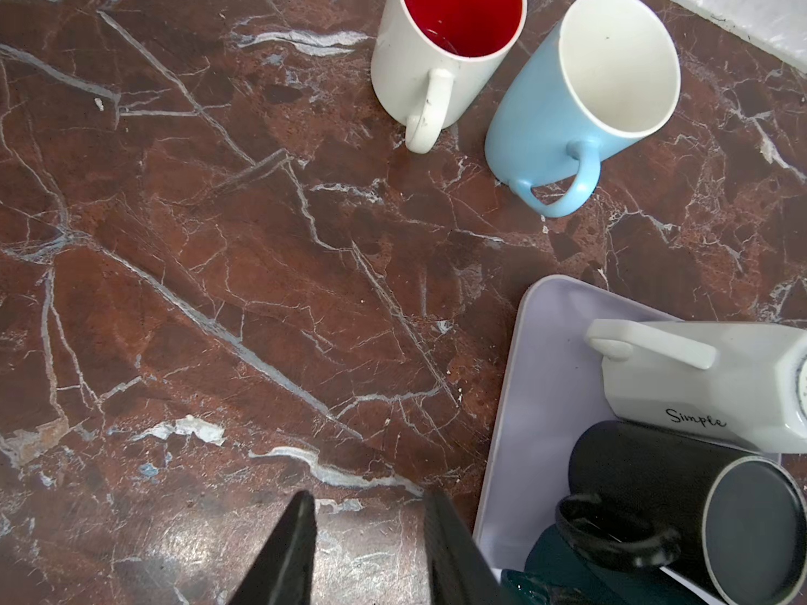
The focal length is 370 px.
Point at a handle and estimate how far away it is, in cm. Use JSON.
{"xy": [424, 124], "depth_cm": 23.3}
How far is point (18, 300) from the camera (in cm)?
22.8
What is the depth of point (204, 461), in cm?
24.0
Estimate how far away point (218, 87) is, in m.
0.265
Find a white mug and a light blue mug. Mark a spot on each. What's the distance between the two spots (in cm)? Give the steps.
White mug: at (750, 385), depth ≈ 20.6 cm
Light blue mug: at (595, 91), depth ≈ 25.7 cm
Gap across the image ≈ 19.1 cm
Depth gap = 25.7 − 20.6 = 5.1 cm
Straight-line distance = √(gap across the image² + depth gap²) = √(19.1² + 5.1²) = 19.8 cm
